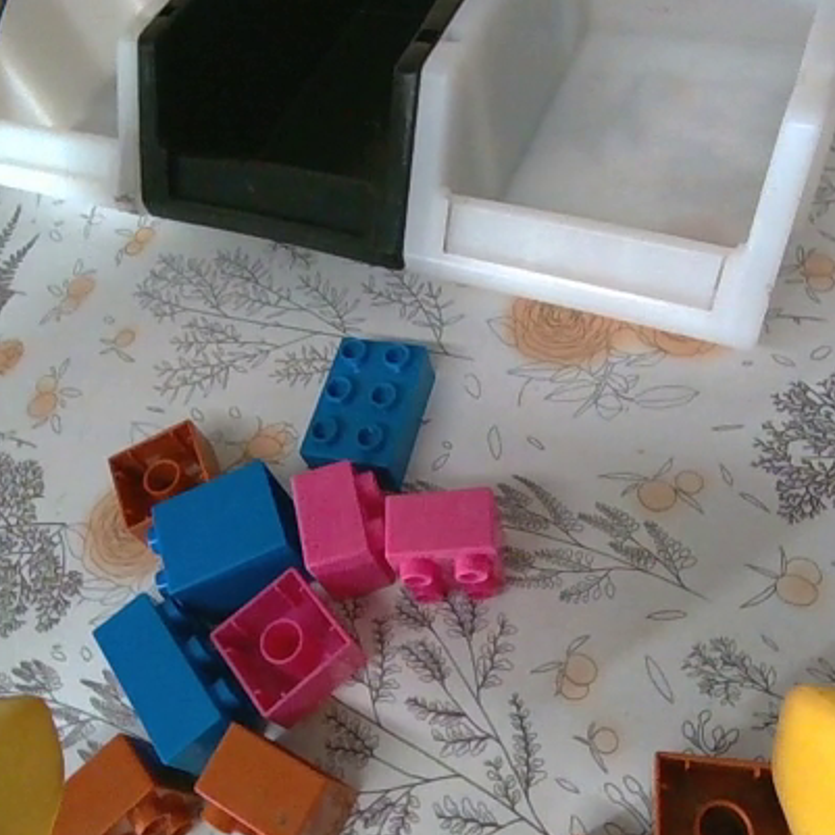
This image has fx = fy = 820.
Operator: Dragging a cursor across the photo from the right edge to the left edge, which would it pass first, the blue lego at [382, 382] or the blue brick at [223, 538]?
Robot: the blue lego
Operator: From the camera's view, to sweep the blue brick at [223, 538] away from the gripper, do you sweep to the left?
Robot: yes
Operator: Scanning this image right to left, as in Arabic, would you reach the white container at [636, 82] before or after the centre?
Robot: before
